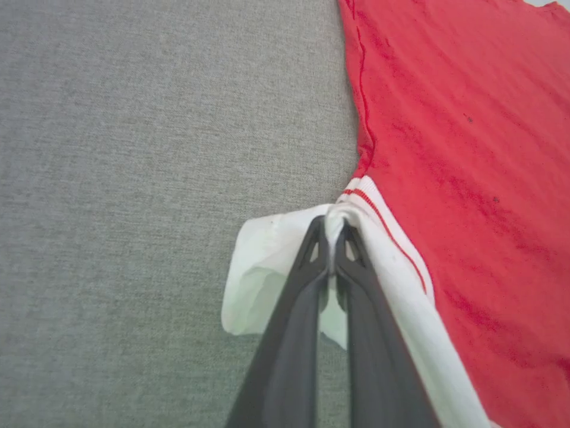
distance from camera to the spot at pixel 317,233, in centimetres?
approx. 9.2 centimetres
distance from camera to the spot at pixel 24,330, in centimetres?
approx. 11.8 centimetres
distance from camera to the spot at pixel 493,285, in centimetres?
approx. 13.9 centimetres
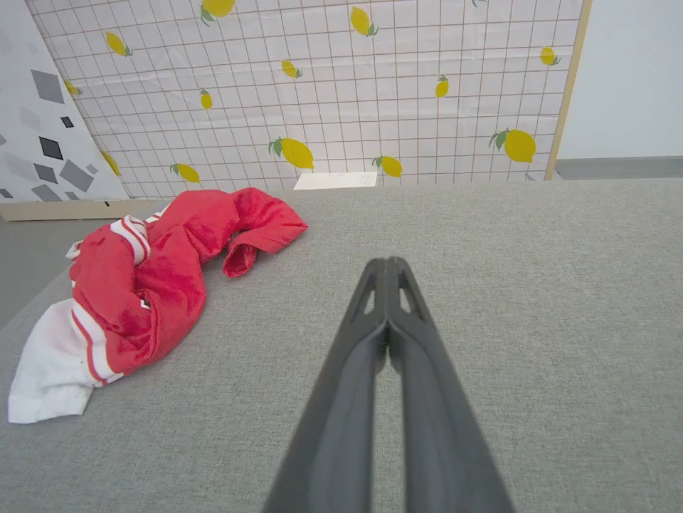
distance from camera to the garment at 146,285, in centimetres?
approx. 30.7 centimetres
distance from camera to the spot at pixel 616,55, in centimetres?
approx. 82.7 centimetres
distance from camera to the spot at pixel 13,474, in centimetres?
approx. 22.5 centimetres
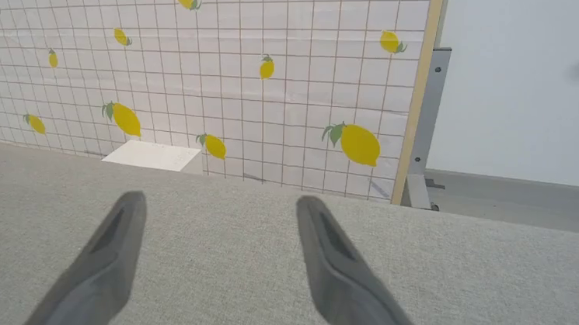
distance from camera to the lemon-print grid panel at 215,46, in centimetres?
approx. 83.2 centimetres
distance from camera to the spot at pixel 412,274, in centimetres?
approx. 28.3 centimetres
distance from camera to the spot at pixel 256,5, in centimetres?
approx. 77.7 centimetres
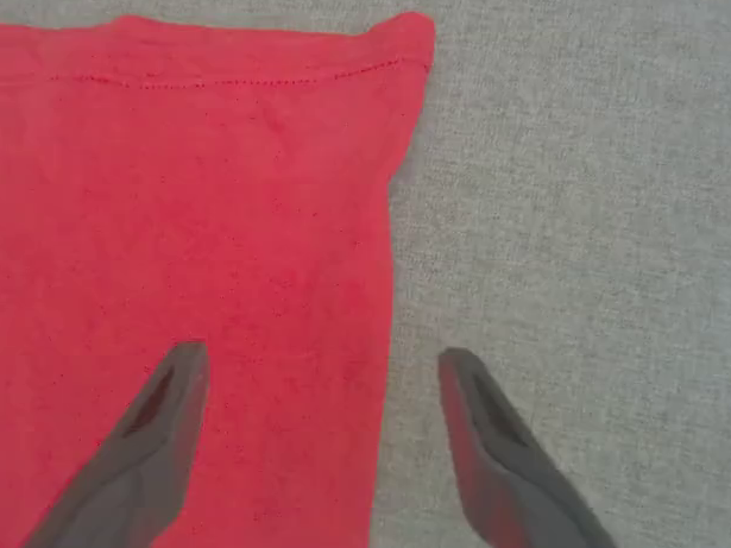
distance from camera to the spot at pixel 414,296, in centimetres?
approx. 19.6 centimetres
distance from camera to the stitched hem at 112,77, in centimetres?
approx. 22.1 centimetres
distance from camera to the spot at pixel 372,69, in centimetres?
approx. 21.6 centimetres
